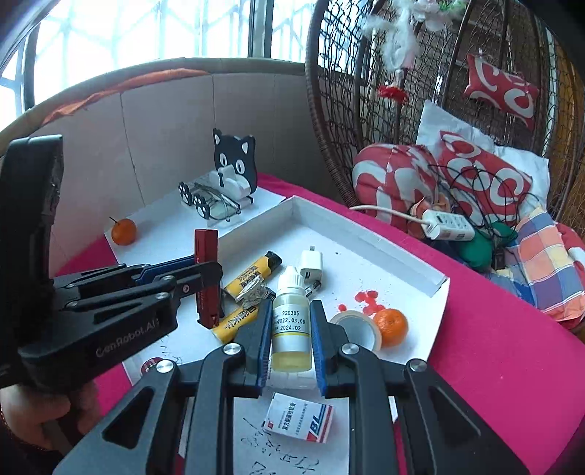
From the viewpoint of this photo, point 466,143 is 0.497 m away.
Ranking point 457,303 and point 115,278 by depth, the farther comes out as point 457,303.
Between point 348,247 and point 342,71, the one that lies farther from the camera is point 342,71.
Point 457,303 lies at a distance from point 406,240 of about 0.135 m.
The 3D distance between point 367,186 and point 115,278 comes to 0.394 m.
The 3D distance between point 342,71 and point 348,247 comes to 0.439 m.
